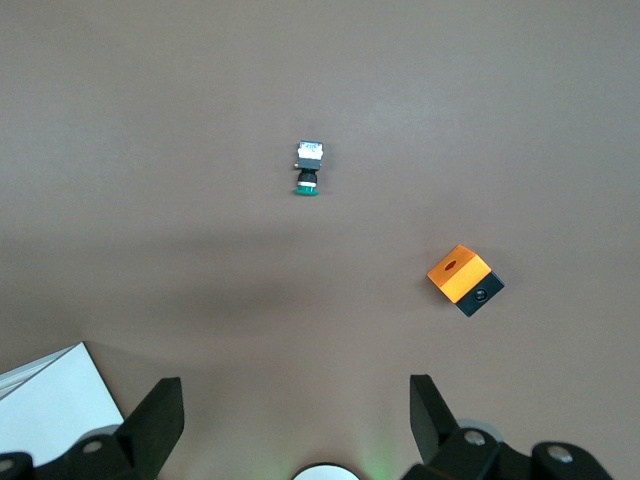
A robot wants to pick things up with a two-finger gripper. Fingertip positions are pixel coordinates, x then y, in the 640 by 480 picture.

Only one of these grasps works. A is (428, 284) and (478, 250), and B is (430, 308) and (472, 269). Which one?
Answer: A

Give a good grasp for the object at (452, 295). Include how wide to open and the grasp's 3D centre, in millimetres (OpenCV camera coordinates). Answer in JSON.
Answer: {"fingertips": [[444, 301], [488, 261]], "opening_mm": 88, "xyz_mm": [218, 61, 586]}

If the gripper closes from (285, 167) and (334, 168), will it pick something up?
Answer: Yes

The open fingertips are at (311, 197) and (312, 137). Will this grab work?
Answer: Yes

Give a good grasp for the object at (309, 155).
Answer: [[292, 167], [327, 168]]

